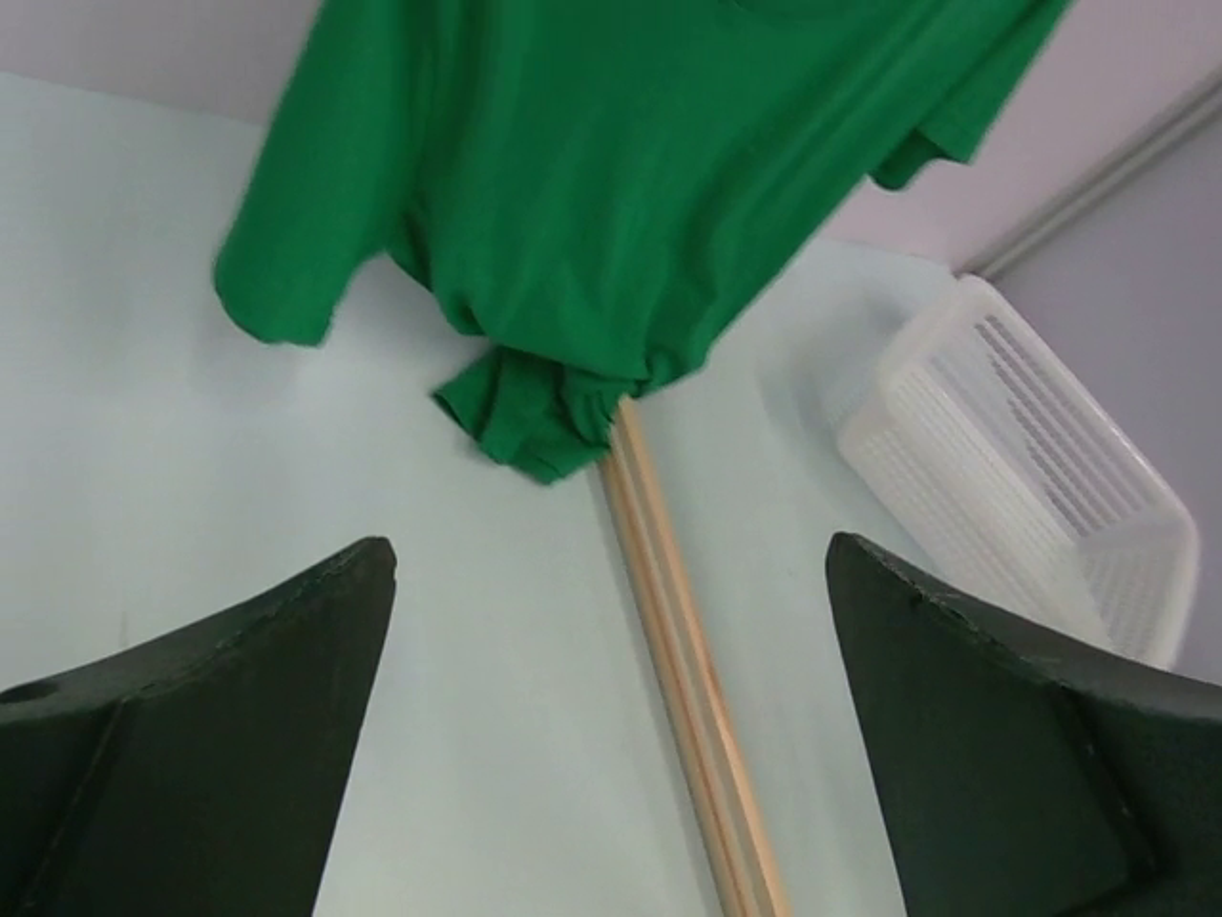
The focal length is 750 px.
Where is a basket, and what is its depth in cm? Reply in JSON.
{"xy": [978, 438], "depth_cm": 79.4}
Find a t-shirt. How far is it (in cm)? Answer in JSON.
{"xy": [596, 172], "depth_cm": 37.7}
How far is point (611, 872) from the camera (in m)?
0.450
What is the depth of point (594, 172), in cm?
37.7
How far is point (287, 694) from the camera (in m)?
0.101
